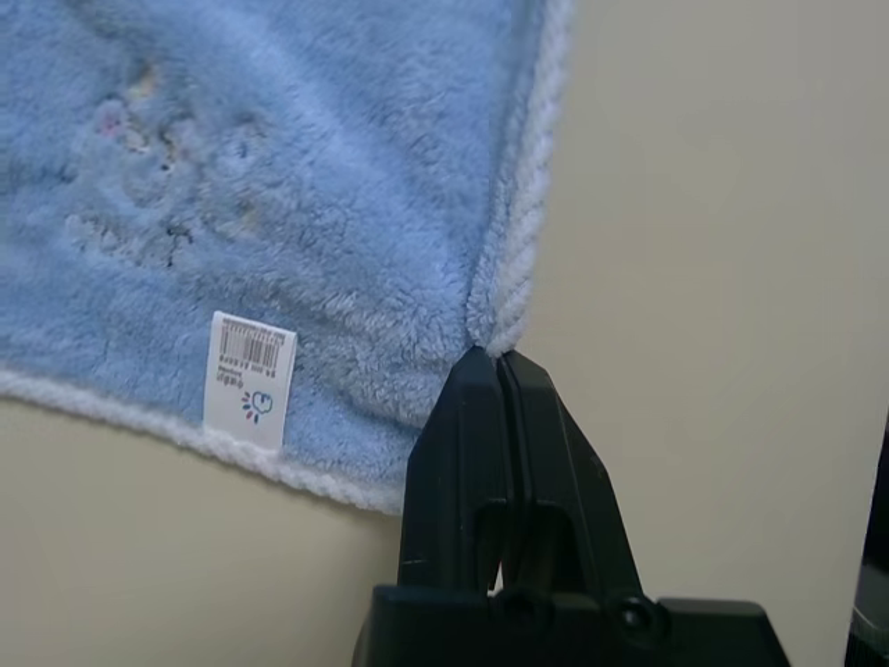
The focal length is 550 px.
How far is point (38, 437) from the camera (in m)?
0.15
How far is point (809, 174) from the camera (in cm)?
14.8
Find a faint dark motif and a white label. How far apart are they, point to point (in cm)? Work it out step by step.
Faint dark motif: pixel (139, 223), depth ≈ 13.2 cm
White label: pixel (250, 382), depth ≈ 13.1 cm
Difference in the image plane ≈ 4.7 cm
Depth difference = 13.2 - 13.1 = 0.1 cm
Distance = √(difference in the image plane² + depth difference²) = √(4.7² + 0.1²) = 4.7 cm
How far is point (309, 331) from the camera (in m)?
0.13
